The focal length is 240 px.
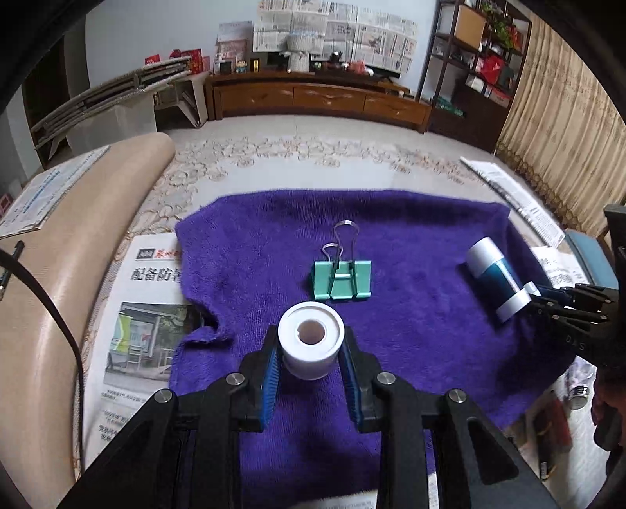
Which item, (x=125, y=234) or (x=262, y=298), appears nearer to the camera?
(x=262, y=298)

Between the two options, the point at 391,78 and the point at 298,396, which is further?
the point at 391,78

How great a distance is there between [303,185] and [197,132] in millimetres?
1626

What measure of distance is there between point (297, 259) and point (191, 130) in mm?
1811

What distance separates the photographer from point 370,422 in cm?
6.0

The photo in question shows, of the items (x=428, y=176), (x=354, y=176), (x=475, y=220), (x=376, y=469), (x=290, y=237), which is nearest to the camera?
(x=376, y=469)

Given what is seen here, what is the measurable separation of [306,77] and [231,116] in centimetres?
65.9

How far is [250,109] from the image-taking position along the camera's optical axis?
1.516 meters

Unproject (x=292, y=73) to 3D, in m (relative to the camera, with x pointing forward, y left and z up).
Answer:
(1.309, 0.126, 1.449)

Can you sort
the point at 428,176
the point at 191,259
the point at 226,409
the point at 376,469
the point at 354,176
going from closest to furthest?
the point at 226,409, the point at 376,469, the point at 191,259, the point at 354,176, the point at 428,176

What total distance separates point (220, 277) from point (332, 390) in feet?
0.327

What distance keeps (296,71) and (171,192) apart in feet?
5.701

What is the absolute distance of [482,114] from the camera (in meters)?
1.564

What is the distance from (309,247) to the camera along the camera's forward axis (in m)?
0.198

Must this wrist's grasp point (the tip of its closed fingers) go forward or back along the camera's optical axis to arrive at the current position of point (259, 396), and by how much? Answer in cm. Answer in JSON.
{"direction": "back", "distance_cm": 6.2}

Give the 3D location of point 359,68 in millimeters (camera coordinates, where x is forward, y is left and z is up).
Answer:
(1302, -381, 1545)

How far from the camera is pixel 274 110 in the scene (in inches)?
60.98

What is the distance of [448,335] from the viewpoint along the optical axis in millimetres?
158

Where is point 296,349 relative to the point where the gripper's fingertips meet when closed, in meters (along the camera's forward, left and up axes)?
(-0.034, 0.005, 0.003)

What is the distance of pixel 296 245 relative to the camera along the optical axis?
0.197m

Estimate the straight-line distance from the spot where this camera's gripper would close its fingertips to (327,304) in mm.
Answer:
42

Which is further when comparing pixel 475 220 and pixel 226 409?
pixel 475 220

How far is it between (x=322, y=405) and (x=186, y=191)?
0.264 meters

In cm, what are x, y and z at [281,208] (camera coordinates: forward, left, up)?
(19.3, 2.3, 5.3)

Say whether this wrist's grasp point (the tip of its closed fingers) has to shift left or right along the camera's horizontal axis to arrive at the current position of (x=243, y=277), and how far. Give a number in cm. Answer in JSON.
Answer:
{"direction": "left", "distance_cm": 4.8}

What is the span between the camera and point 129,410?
10.9 cm

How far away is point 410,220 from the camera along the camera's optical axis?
0.223 metres
